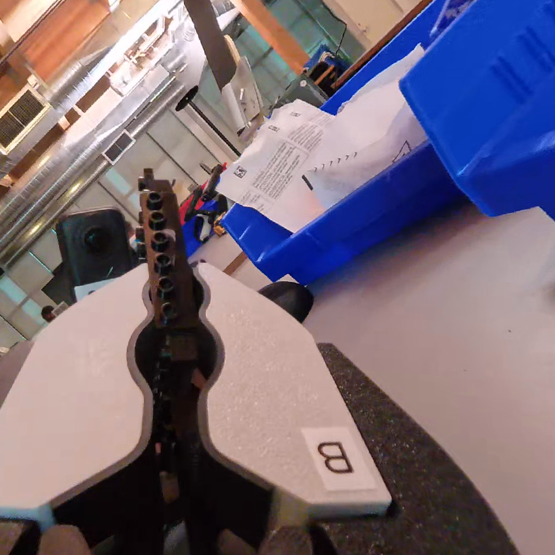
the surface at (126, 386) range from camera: 3 inches.
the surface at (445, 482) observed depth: 3 inches.
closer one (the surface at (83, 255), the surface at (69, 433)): The surface at (69, 433).
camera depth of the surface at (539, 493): 6 inches.
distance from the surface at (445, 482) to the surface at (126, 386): 2 inches.
